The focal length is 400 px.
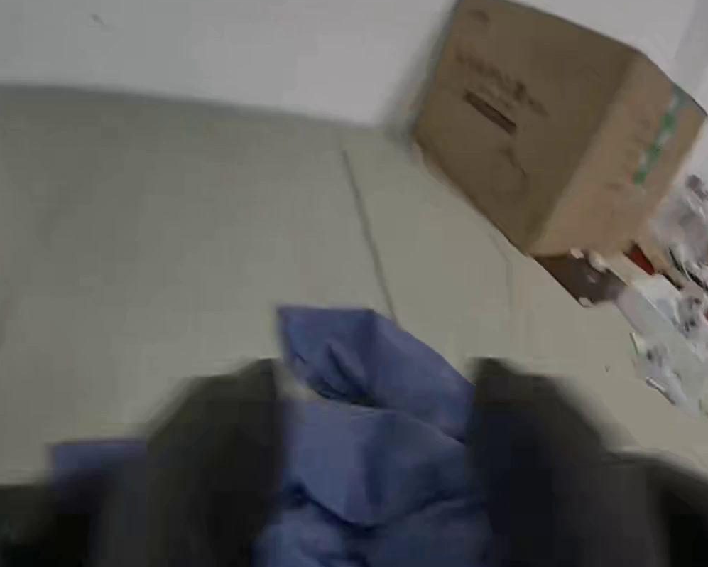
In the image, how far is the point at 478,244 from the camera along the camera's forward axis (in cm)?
80.7

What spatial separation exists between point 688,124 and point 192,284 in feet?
3.837

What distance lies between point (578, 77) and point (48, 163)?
3.375 ft

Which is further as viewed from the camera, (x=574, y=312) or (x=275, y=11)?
(x=275, y=11)

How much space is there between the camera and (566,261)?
2.901 ft

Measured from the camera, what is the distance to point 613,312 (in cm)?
77.2

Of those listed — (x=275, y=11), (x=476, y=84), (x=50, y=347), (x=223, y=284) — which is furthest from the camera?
(x=476, y=84)

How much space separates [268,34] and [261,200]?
0.506m

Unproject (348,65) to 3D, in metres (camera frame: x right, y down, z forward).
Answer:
(-0.020, -0.593, 0.995)

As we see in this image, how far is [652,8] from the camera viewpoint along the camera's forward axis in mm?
1145

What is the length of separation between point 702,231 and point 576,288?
753mm

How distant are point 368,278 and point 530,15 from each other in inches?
29.07

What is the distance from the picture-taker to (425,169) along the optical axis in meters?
1.024

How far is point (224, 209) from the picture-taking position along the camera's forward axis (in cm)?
62.5

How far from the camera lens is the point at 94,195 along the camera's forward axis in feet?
1.767

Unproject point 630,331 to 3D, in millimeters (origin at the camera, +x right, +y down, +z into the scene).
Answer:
(582, 130, 734)

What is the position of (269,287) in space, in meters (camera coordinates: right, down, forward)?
(-0.113, 0.007, 0.538)

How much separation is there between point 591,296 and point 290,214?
2.176 feet

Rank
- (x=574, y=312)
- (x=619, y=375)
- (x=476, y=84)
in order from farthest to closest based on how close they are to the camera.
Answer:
1. (x=476, y=84)
2. (x=574, y=312)
3. (x=619, y=375)

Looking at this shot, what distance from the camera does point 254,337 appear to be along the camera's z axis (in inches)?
18.56

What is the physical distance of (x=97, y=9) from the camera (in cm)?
65.3

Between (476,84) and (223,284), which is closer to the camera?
(223,284)

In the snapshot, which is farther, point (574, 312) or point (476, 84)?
point (476, 84)
